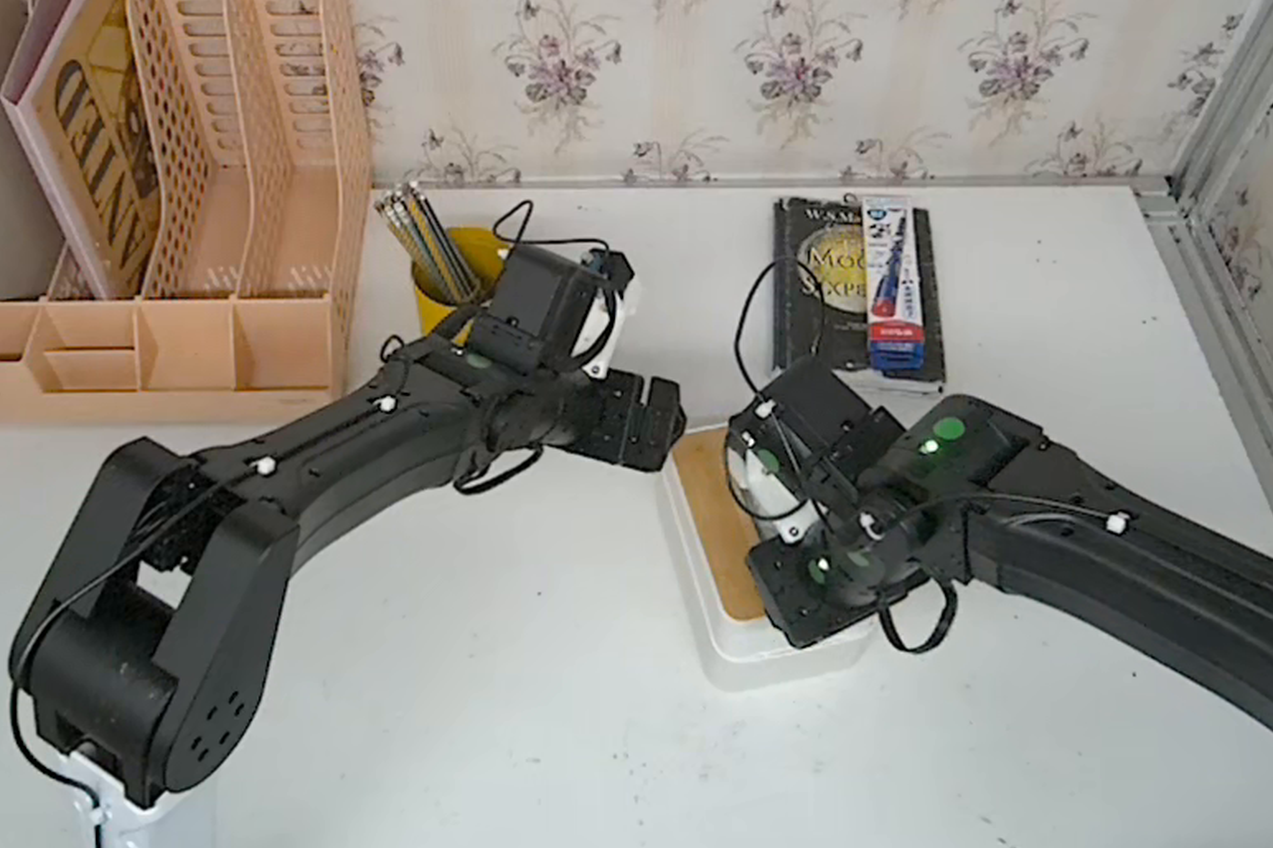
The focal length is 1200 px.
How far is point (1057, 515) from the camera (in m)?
0.535
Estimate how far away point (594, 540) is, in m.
0.969
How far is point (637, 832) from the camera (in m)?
0.839
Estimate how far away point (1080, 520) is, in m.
0.534
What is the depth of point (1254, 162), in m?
1.202
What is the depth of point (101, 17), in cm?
97.6
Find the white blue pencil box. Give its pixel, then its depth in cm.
(894, 240), 114.3 cm
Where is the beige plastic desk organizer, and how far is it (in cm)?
(205, 103), 117.0 cm
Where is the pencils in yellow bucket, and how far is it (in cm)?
(422, 238), 98.8 cm
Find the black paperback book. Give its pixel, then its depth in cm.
(822, 297), 112.2 cm
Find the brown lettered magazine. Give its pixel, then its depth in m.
(91, 83), 0.954 m
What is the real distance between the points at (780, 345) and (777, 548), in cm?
36.4
